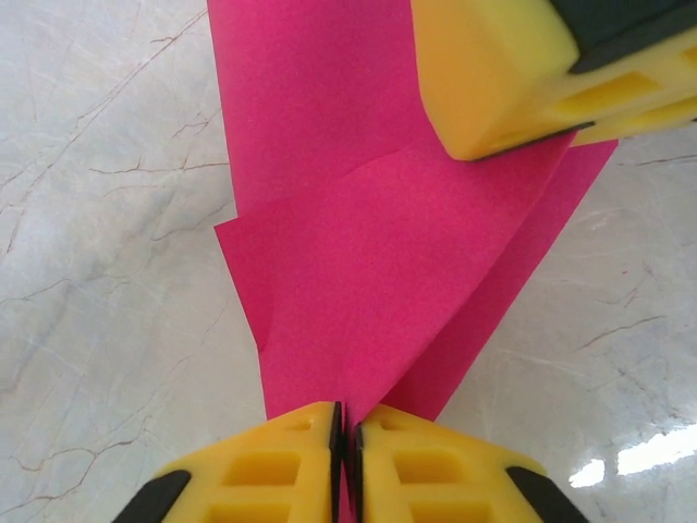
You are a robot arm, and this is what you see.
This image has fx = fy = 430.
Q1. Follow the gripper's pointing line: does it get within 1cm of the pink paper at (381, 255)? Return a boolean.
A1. False

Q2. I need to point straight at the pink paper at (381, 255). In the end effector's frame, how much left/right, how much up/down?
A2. Right 0.008m / up 0.030m.

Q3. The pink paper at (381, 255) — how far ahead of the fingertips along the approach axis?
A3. 0.023m.

